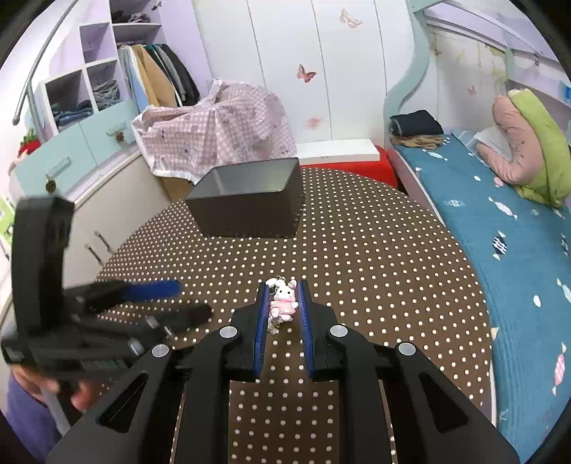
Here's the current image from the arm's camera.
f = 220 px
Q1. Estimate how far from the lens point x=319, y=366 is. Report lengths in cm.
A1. Maybe 6.1 cm.

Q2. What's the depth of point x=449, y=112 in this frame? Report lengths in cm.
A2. Approximately 104.5 cm.

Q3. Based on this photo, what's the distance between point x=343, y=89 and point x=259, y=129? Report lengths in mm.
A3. ~692 mm

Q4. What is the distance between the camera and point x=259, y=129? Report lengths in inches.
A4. Approximately 39.9 in.

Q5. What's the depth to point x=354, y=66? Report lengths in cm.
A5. About 104.3 cm from the camera.

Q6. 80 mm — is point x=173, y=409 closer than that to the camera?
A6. yep

